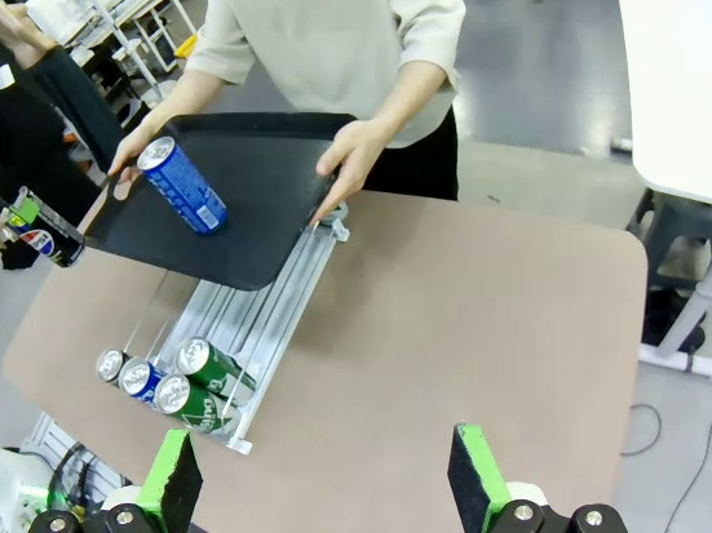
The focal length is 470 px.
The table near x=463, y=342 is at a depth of sixty centimetres.
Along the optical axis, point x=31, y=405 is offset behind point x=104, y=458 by one hundred twenty-nine centimetres.
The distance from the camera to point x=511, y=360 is fifty-seven centimetres.
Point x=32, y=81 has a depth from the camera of one hundred ninety-two centimetres.
